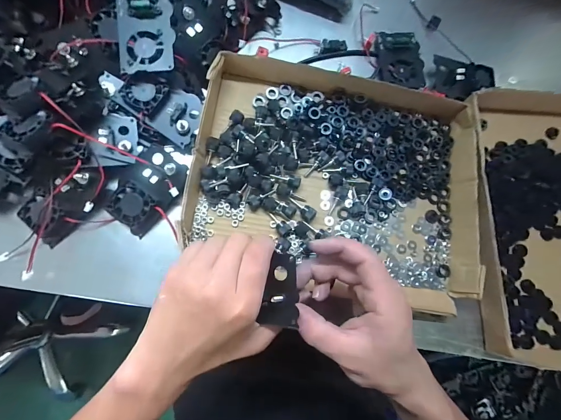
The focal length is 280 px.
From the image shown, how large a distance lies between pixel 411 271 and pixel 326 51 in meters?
0.30

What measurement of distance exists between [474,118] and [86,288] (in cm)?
48.7

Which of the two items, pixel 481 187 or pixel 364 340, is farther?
pixel 481 187

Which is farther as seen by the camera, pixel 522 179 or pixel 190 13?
pixel 522 179

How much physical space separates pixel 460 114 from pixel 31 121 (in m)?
0.47

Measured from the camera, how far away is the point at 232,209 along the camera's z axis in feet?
1.05

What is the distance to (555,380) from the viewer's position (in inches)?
30.50

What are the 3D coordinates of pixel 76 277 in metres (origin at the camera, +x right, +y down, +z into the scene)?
(-0.226, 0.075, 0.312)

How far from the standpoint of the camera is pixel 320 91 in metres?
0.35

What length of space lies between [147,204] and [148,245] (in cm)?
4.7

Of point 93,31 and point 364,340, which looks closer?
point 364,340

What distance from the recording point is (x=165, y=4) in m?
0.30

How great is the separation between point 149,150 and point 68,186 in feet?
0.28

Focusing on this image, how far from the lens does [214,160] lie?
1.078 feet

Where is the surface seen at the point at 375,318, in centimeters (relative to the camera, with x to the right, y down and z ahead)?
(6.9, 7.9, 20.6)

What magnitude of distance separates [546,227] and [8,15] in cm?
69.6

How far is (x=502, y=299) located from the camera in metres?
0.29

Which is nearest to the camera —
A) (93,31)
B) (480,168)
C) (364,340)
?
(364,340)

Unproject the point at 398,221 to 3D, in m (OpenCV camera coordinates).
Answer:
(0.141, 0.013, 0.338)

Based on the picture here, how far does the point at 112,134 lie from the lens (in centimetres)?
30.3

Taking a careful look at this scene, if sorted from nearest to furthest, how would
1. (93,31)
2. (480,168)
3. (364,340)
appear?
(364,340) → (93,31) → (480,168)

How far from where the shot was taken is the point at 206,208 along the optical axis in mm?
318

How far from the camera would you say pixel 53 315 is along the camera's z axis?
2.898ft
